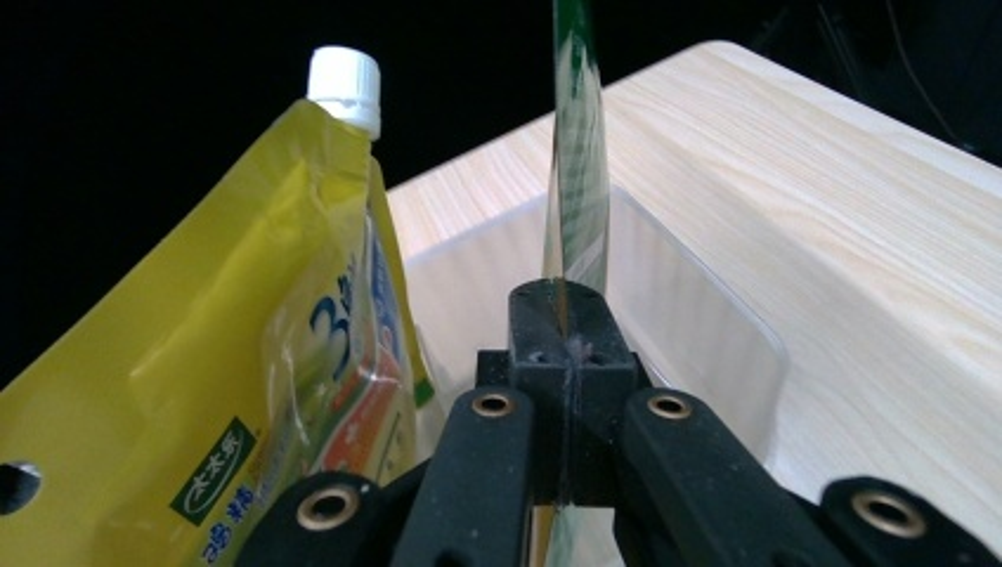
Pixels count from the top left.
the white cap - width:
0.8 in
the white cap depth:
5.6 in
the yellow pouch depth:
3.8 in
Euclidean distance the yellow pouch at [230, 381] to the white cap at [343, 88]:
3.4 in
